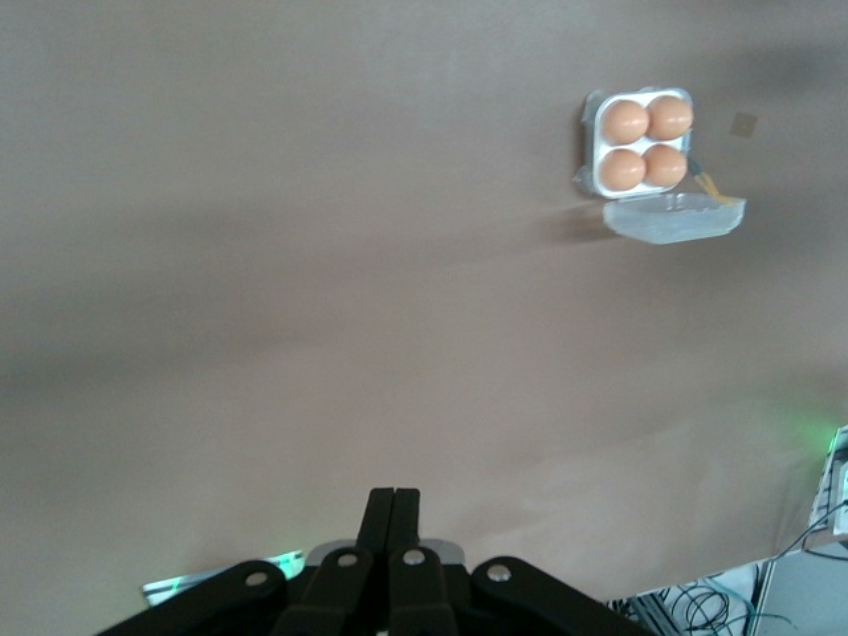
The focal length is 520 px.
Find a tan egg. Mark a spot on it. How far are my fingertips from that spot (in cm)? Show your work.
Where the fingertips would meet: at (396, 518), depth ≈ 16.4 cm
Tan egg: at (623, 168), depth ≈ 50.0 cm
Ahead = object depth − fingertip depth = 50.0 − 16.4 = 33.6 cm
Right of the fingertips ≈ 20.1 cm
Down from the fingertips ≈ -21.4 cm
Total distance = √(ahead² + right² + down²) = √(33.6² + 20.1² + (-21.4)²) = 44.6 cm
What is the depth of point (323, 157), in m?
0.483
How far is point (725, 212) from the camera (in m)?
0.444
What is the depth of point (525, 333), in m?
0.607
